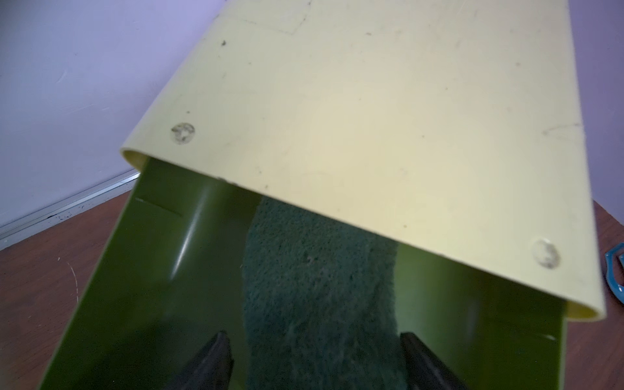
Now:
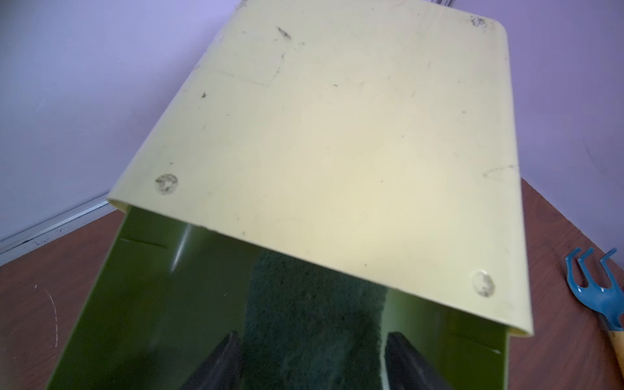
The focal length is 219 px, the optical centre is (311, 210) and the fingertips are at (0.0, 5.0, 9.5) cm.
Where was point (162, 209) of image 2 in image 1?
[177, 159]
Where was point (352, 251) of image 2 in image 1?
[388, 210]
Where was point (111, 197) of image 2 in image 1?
[125, 147]
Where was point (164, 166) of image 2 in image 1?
[181, 114]
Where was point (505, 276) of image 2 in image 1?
[572, 246]
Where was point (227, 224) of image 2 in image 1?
[248, 177]
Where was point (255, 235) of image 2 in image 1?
[279, 190]
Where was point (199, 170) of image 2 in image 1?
[221, 121]
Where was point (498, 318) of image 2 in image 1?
[564, 294]
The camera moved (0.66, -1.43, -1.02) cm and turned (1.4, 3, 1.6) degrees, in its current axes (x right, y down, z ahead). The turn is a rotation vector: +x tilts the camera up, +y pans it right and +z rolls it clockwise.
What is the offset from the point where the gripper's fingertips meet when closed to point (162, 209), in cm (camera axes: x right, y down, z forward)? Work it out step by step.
Same point in image 1: (177, 159)
Lens distortion: small
Without the rotation = (177, 159) rotated by (-1.4, -3, -1.6) degrees = (160, 167)
Disparity in y = 167 - 209 = -42 px
Pixels from centre = 167 - 210 = -43 px
Depth = (focal length · move down - pixels from centre · move ahead) / disparity = (219 · (-1.43) - (-43) · (-1.02)) / (-42) = (-313.17 - 43.86) / (-42) = -357.03 / (-42) = 8.5 cm
Right of the camera = (x - centre x) · depth / focal length = (162 - 311) · 8.5 / 219 = -5.8 cm
Down from the camera = (y - centre y) · depth / focal length = (209 - 210) · 8.5 / 219 = 0.0 cm
Offset = (right, down, depth) - fingertips = (-5.8, 0.0, 8.5) - (0.0, 5.0, 9.5) = (-5.8, -5.0, -1.0) cm
If I closed now, would that point be between the fingertips? no
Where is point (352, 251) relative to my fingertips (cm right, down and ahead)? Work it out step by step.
Same point in image 1: (388, 210)
Lens distortion: small, but non-square pixels can throw off triangulation
Estimated depth ≈ 8.8 cm
Right of the camera ≈ 1.7 cm
Down from the camera ≈ 1.5 cm
Offset = (right, down, depth) - fingertips = (1.7, 1.5, 8.8) - (0.0, 5.0, 9.5) = (1.7, -3.5, -0.7) cm
If I closed now, would that point be between the fingertips? no
